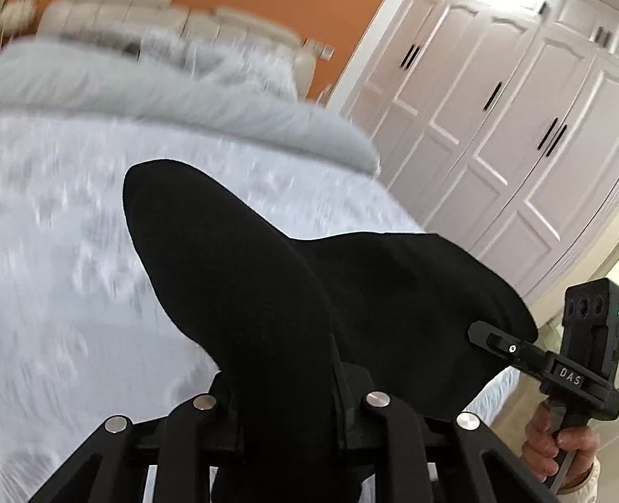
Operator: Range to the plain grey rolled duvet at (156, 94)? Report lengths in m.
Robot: 0.790
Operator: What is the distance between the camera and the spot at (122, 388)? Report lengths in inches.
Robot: 10.8
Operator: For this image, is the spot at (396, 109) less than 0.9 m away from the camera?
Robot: no
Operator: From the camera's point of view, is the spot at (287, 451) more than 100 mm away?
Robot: no
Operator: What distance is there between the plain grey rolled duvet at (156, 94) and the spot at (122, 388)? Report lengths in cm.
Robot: 89.3
